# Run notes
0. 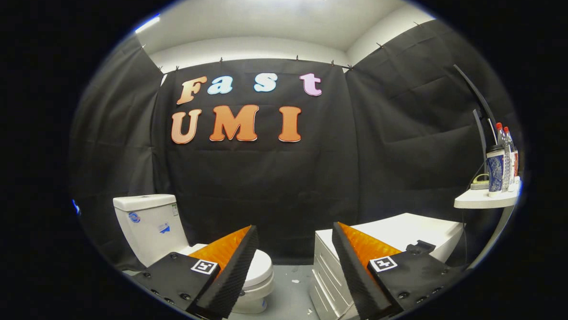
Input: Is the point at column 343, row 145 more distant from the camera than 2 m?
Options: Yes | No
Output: No
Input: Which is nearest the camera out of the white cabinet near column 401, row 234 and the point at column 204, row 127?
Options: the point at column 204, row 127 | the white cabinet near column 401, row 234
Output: the white cabinet near column 401, row 234
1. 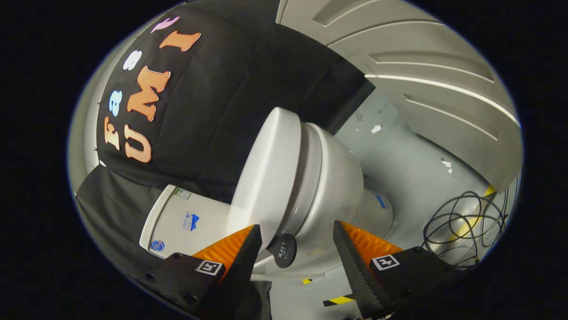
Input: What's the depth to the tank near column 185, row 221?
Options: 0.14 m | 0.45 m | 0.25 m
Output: 0.45 m
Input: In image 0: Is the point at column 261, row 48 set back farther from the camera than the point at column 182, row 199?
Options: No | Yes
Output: Yes
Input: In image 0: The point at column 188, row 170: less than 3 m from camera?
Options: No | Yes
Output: Yes
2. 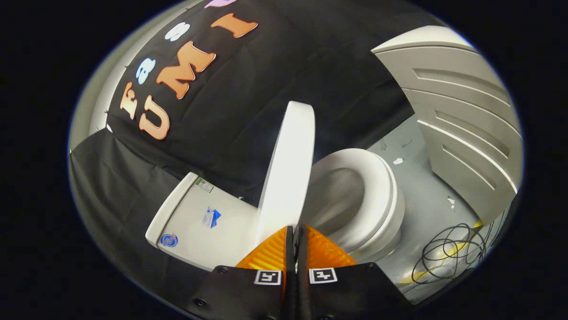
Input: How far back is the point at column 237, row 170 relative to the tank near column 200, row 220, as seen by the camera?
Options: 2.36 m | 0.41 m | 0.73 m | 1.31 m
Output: 0.73 m
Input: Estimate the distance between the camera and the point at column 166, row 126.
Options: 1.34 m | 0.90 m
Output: 0.90 m
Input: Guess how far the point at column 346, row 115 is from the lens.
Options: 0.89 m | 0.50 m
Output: 0.89 m
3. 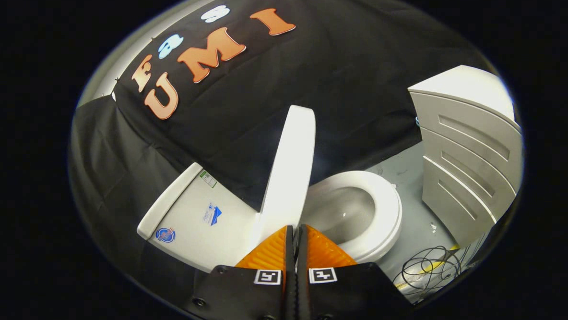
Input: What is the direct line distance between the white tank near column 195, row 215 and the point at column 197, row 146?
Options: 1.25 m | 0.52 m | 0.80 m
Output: 0.80 m
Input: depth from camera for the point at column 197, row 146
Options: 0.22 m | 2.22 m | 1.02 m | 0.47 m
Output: 1.02 m
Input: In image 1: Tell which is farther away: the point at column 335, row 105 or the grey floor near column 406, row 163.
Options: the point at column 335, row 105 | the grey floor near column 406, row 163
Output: the point at column 335, row 105
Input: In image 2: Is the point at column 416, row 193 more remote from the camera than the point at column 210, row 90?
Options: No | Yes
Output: No
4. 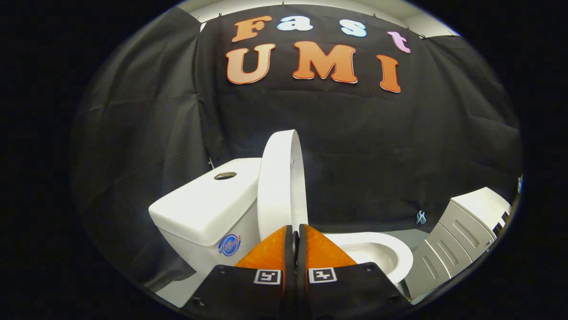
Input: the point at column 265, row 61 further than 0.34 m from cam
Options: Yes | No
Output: Yes
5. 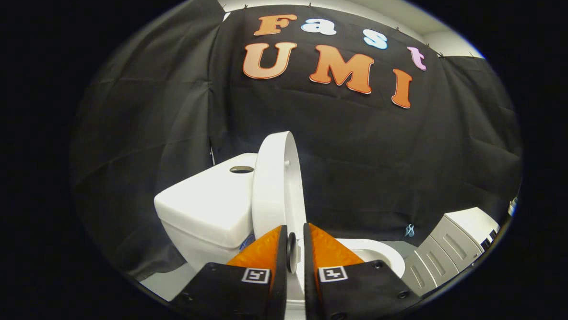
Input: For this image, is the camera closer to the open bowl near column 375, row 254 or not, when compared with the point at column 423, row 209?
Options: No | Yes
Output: Yes
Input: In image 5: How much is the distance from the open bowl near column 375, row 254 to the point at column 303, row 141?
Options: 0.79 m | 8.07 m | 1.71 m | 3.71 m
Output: 0.79 m
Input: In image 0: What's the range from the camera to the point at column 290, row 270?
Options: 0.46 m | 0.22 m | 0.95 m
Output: 0.95 m
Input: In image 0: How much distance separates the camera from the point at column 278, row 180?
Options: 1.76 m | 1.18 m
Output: 1.18 m
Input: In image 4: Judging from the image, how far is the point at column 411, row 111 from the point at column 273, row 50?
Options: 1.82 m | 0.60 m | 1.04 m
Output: 1.04 m
